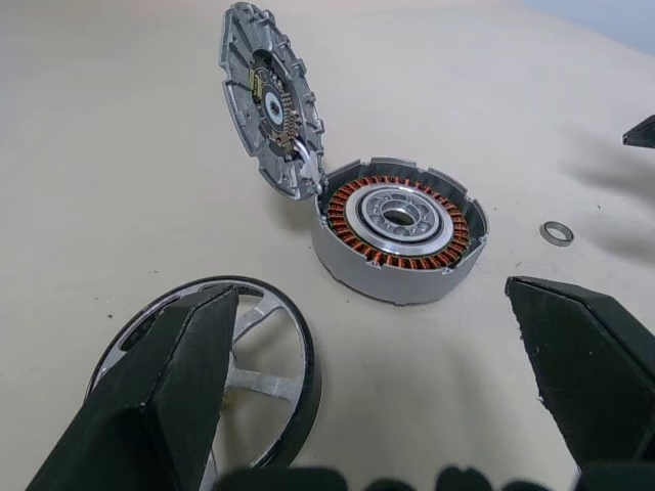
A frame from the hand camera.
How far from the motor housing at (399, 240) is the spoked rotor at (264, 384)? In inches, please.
3.7

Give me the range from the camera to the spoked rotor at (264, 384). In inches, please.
5.2

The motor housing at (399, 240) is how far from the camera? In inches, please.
7.6

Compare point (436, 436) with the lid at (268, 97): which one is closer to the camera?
point (436, 436)

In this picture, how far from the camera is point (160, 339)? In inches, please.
2.8

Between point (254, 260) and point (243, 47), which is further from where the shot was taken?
point (254, 260)

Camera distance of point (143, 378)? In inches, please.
2.5

